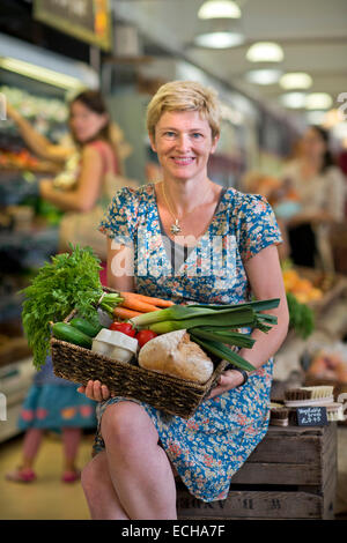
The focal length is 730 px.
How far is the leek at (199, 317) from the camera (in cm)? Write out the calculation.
Edge pixels: (131, 322), (254, 313)
Physical size ≈ 31.6 cm
Apparent size = √((254 − 131)² + (322 − 313)²) = 123 px
Distance = focal length × physical size ÷ apparent size = 730 × 31.6 ÷ 123 = 187.5 cm
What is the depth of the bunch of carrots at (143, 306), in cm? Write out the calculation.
Edge pixels: (120, 294), (173, 304)
Physical size ≈ 15.2 cm
Apparent size = √((173 − 120)² + (304 − 294)²) = 54 px
Distance = focal length × physical size ÷ apparent size = 730 × 15.2 ÷ 54 = 205.5 cm
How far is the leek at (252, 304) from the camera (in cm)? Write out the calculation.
Edge pixels: (188, 306), (279, 302)
Physical size ≈ 23.7 cm
Apparent size = √((279 − 188)² + (306 − 302)²) = 91 px
Distance = focal length × physical size ÷ apparent size = 730 × 23.7 ÷ 91 = 190.1 cm
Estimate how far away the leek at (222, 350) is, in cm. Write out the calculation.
Edge pixels: (190, 335), (254, 369)
Physical size ≈ 18.5 cm
Apparent size = √((254 − 190)² + (369 − 335)²) = 72 px
Distance = focal length × physical size ÷ apparent size = 730 × 18.5 ÷ 72 = 187.6 cm
